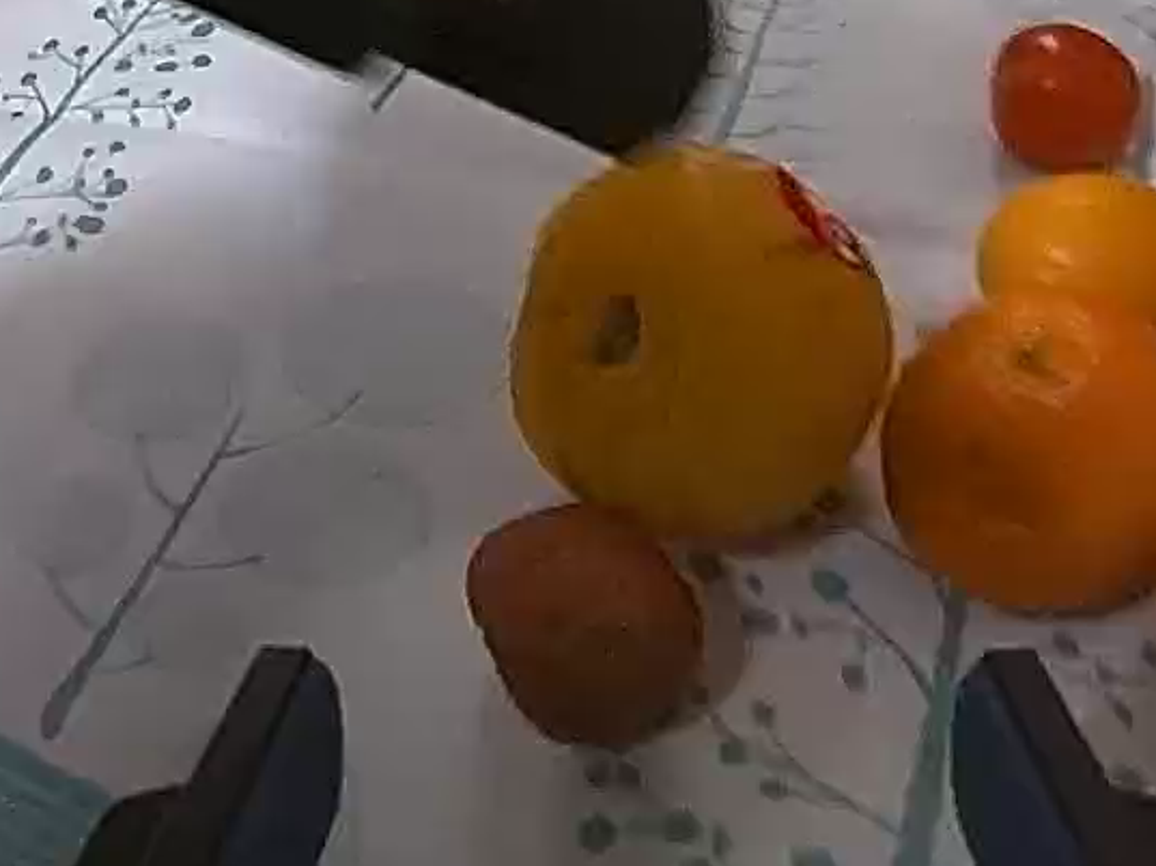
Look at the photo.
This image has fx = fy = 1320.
The camera sees the brownish-red fruit at (588,627) at a depth of 16.1 centimetres.
The camera sees the yellow fruit at (707,347) at a depth of 16.6 centimetres.
The real-world width of the brownish-red fruit at (588,627) is close to 2.9 centimetres.
